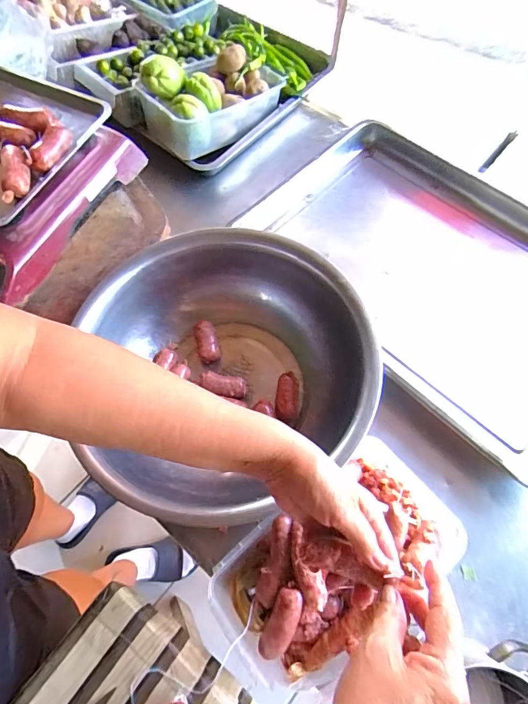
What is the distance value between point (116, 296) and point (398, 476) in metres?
0.42

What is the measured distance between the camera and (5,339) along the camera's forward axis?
26.6 centimetres

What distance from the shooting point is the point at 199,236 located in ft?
1.79

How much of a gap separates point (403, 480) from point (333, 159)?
1.861 ft

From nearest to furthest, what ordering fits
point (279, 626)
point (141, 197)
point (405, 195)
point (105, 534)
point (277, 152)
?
1. point (279, 626)
2. point (141, 197)
3. point (405, 195)
4. point (277, 152)
5. point (105, 534)

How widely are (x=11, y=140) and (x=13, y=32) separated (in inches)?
13.89

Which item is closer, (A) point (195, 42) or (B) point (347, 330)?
(B) point (347, 330)

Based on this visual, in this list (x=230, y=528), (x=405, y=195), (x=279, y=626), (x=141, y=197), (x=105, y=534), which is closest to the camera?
(x=279, y=626)

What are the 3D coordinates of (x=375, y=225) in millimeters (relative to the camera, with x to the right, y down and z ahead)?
(192, -218, 685)

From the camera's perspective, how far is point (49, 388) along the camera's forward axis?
27.6 cm

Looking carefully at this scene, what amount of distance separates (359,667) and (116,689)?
0.914 ft

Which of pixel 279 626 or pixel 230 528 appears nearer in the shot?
pixel 279 626

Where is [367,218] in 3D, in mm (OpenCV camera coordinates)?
(180, -231, 692)

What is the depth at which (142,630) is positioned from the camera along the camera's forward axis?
0.41 metres

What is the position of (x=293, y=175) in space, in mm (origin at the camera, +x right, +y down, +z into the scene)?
(51, -306, 693)

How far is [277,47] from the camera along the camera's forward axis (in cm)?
80.4

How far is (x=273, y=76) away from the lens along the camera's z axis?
758 millimetres

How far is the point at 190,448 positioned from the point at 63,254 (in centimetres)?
40.3

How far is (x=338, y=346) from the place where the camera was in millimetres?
543

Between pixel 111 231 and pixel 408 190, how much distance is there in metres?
0.51

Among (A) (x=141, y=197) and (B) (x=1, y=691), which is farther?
(A) (x=141, y=197)

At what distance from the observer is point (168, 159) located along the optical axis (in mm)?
739

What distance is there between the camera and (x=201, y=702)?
1.246ft
